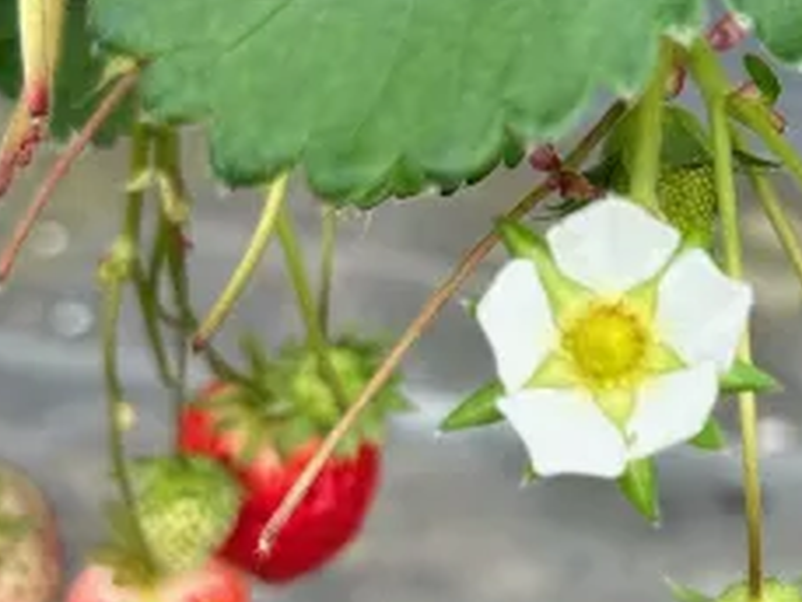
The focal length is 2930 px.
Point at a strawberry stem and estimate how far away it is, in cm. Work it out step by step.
Position in the image: (733, 267)
Edges: (705, 43), (761, 596)
Size in the image = √((761 - 705)² + (596 - 43)²) = 556 px
True size ≈ 7.0 cm
Distance = focal length × true size / size in the image = 2930 × 7.0 / 556 = 36.9 cm
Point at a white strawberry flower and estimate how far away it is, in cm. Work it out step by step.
Position in the image: (611, 337)
Edges: (558, 474), (653, 215)
Size in the image = √((653 - 558)² + (474 - 215)²) = 276 px
True size ≈ 3.2 cm
Distance = focal length × true size / size in the image = 2930 × 3.2 / 276 = 34.0 cm
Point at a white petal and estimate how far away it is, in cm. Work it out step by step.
Position in the image: (611, 246)
Edges: (551, 246), (681, 239)
Size in the image = √((681 - 551)² + (246 - 239)²) = 130 px
True size ≈ 1.5 cm
Distance = focal length × true size / size in the image = 2930 × 1.5 / 130 = 33.8 cm
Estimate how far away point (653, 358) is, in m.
0.341
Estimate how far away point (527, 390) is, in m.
0.339
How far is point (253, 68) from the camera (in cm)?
33.5
